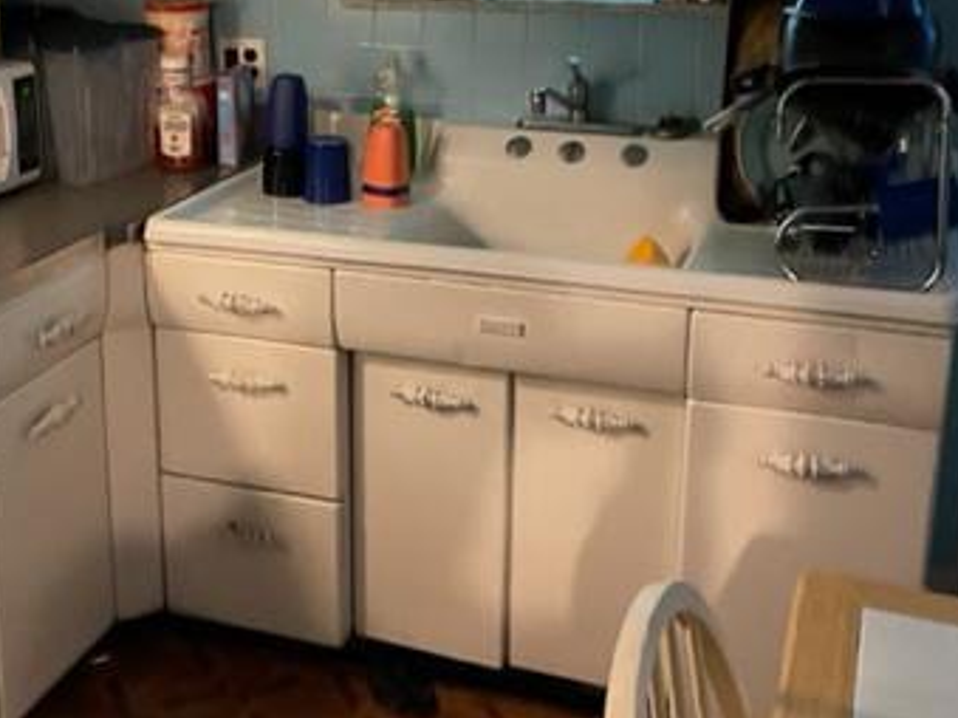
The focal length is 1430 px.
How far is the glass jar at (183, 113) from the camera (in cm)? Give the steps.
Edge pixels: (183, 57), (183, 170)
Physical size ≈ 21.3 cm
Size in pixels = 170 − 57 = 113 px
Distance from the camera = focal length × physical size ÷ size in pixels = 1430 × 21.3 ÷ 113 = 269.5 cm
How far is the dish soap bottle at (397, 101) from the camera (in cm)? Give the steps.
Edge pixels: (389, 48), (412, 168)
Physical size ≈ 23.2 cm
Size in pixels = √((412 − 389)² + (168 − 48)²) = 122 px
Distance from the camera = focal length × physical size ÷ size in pixels = 1430 × 23.2 ÷ 122 = 271.9 cm
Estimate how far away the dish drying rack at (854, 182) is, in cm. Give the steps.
Edge pixels: (918, 73), (918, 290)
Physical size ≈ 32.0 cm
Size in pixels = 290 − 73 = 217 px
Distance from the camera = focal length × physical size ÷ size in pixels = 1430 × 32.0 ÷ 217 = 210.9 cm
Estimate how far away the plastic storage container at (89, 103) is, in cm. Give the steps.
Edge pixels: (70, 7), (70, 185)
Physical size ≈ 32.7 cm
Size in pixels = 185 − 7 = 178 px
Distance from the camera = focal length × physical size ÷ size in pixels = 1430 × 32.7 ÷ 178 = 262.7 cm
